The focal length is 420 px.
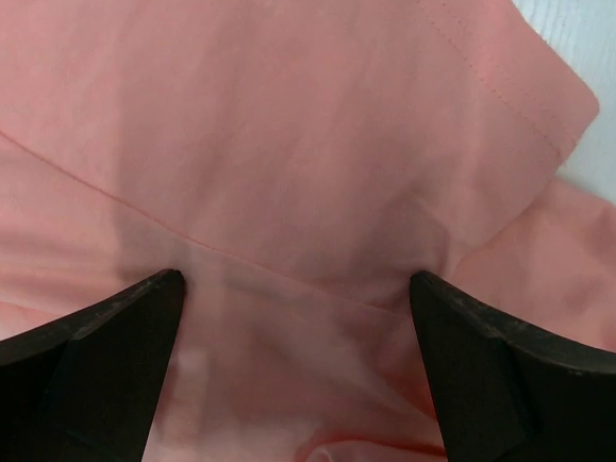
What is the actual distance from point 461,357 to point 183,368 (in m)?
0.096

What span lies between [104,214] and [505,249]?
0.139 metres

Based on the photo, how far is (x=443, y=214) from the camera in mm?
137

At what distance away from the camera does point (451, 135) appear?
0.447ft

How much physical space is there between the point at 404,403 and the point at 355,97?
0.107 metres

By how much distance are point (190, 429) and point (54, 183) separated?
9.8 centimetres

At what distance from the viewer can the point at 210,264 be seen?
143mm

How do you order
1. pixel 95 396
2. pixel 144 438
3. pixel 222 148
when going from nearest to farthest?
pixel 95 396, pixel 144 438, pixel 222 148

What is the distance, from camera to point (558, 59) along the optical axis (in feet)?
0.432

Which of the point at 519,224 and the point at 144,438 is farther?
the point at 519,224

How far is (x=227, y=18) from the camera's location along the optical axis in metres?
0.134

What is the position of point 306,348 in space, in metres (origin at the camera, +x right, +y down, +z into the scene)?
(0.000, 0.041, 0.145)

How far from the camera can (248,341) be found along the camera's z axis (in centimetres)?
14.7

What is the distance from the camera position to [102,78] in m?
0.138

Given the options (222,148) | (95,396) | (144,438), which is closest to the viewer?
(95,396)

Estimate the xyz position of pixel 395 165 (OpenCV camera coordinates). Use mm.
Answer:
(29, -22, 137)

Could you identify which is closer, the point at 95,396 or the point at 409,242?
the point at 95,396

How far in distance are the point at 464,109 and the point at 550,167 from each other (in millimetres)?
35

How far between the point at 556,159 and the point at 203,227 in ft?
0.396

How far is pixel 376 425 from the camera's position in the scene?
14.8 cm

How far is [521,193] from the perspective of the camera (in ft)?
0.456

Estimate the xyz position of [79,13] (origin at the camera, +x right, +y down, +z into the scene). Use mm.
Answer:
(-75, -71, 135)

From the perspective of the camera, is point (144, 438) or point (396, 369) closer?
point (144, 438)
